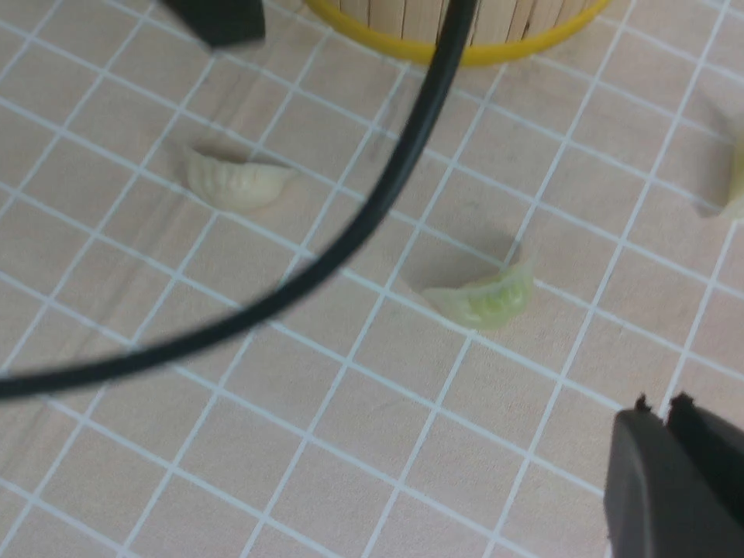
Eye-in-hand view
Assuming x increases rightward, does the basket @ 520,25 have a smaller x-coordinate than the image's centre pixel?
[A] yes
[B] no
B
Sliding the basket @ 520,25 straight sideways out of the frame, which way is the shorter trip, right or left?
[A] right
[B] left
A
